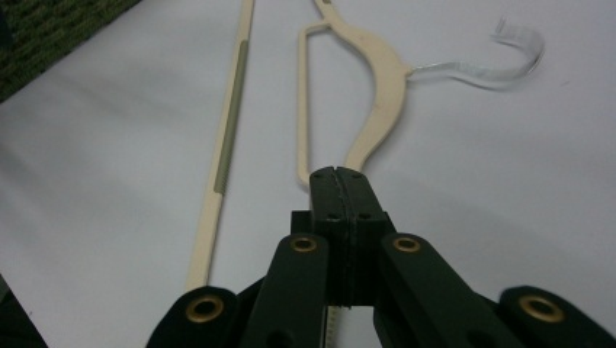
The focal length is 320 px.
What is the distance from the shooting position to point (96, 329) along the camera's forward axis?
0.519ft

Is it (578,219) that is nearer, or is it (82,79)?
(578,219)

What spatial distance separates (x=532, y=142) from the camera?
0.544ft

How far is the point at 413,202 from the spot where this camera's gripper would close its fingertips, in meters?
0.068

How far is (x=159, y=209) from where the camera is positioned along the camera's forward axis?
19.2 centimetres

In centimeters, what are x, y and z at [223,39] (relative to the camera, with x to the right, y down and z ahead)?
(-7.5, -11.9, 27.9)

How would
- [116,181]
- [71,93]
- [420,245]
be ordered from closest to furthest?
[420,245]
[116,181]
[71,93]

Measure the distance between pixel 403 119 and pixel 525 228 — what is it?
0.282 ft

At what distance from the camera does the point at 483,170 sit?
0.536 ft

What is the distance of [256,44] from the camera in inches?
10.44

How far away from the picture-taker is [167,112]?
0.240 metres

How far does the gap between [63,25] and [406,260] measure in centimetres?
39.3

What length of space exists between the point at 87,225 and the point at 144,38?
203mm

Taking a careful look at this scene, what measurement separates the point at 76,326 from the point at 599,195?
0.863ft

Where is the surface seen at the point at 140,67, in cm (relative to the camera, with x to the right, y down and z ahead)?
(-15.1, -9.6, 28.3)

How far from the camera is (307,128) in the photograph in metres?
0.202

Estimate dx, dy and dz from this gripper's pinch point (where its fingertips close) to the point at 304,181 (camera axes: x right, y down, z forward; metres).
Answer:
(-0.011, -0.002, 0.066)

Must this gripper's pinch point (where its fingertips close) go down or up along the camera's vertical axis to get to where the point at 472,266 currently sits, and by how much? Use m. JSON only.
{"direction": "down", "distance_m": 0.035}

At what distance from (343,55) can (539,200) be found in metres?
0.156

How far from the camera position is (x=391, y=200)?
0.539 feet

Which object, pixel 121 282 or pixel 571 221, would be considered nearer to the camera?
pixel 571 221

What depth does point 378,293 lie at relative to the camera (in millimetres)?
74

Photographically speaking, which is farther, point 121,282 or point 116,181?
point 116,181

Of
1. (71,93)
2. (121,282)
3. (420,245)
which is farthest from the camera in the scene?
(71,93)

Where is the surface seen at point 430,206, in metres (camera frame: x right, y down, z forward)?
(0.062, 0.017, 0.159)

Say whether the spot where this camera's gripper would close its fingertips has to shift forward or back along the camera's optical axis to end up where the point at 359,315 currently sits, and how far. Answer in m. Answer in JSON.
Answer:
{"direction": "forward", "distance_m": 0.020}
